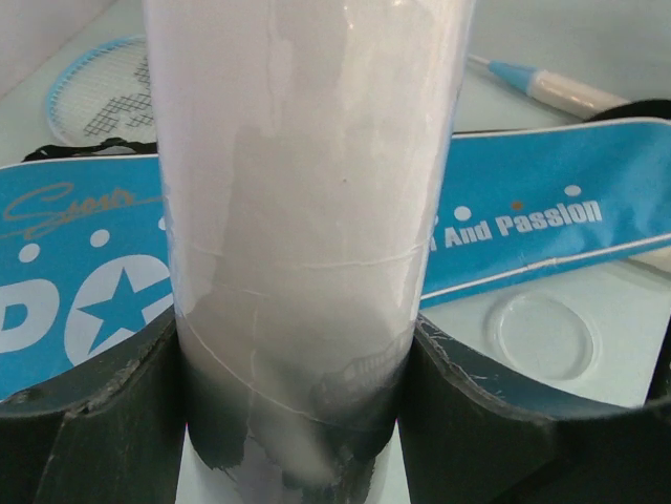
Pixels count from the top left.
Find the depth of the surface at column 488, row 370.
Answer: 9.0 centimeters
Find the depth of the surface at column 601, row 218.
Answer: 32.0 centimeters
Find the depth of the surface at column 84, row 175.
Answer: 41.6 centimeters
Find the depth of the surface at column 507, row 56.
Answer: 46.7 centimeters
Find the depth of the surface at column 659, row 342.
Answer: 31.5 centimeters
Find the depth of the surface at column 88, row 183.
Answer: 41.1 centimeters
Work out how far the surface at column 621, row 57 is from the camera's viewpoint.
Answer: 45.1 centimeters
